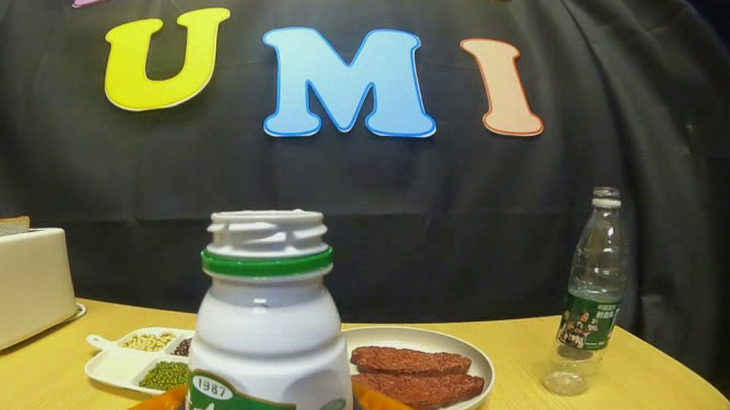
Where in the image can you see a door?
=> This image doesn't seem to have a door in it.
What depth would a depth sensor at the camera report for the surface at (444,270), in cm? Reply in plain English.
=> The distance from the camera to the surface at (444,270) is 65.7 centimetres.
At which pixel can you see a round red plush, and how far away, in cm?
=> This photo doesn't show any round red plush.
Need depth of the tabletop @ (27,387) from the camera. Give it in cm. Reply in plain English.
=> The image puts the tabletop @ (27,387) at a depth of 16.6 centimetres.
